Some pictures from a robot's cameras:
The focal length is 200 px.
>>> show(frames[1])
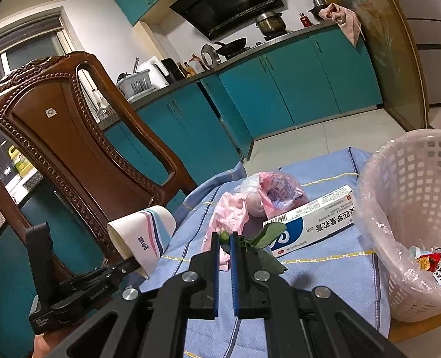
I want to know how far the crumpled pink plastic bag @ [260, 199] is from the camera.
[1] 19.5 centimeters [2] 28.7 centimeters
2
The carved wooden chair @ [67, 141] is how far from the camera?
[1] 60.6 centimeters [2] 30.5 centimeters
2
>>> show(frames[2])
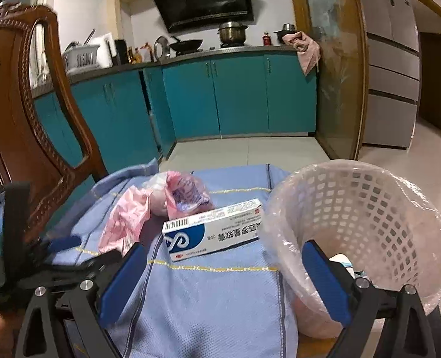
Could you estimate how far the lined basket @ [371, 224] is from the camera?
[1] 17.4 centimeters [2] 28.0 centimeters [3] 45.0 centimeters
2
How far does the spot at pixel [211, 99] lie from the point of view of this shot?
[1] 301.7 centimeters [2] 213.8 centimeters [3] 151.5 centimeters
3
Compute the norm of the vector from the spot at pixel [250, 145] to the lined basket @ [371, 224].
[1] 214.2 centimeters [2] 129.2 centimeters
2
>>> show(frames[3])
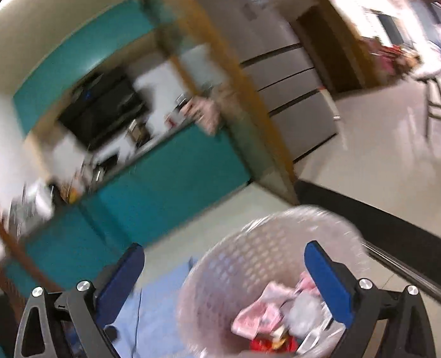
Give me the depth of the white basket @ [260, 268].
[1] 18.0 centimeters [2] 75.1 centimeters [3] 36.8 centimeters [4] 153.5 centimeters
3
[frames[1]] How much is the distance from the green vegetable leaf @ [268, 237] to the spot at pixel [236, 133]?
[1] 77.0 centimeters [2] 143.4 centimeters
2
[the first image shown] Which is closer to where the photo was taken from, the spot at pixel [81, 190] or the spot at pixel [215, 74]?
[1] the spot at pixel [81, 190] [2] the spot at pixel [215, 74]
1
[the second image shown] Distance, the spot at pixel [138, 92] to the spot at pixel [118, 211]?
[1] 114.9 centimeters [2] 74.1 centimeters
1
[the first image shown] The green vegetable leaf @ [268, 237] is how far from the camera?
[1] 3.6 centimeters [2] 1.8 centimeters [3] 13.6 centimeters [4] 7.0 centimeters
3
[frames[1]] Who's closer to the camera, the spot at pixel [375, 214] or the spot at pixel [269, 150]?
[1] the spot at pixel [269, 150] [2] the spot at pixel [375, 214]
2
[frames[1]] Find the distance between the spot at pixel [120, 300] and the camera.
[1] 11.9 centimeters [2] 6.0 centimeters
2
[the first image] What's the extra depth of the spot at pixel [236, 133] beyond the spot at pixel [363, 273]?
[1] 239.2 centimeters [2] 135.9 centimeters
2
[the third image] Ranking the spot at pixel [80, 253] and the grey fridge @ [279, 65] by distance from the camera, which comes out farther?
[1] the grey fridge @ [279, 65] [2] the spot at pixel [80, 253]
1
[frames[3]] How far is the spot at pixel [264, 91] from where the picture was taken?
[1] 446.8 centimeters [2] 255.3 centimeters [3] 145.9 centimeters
3
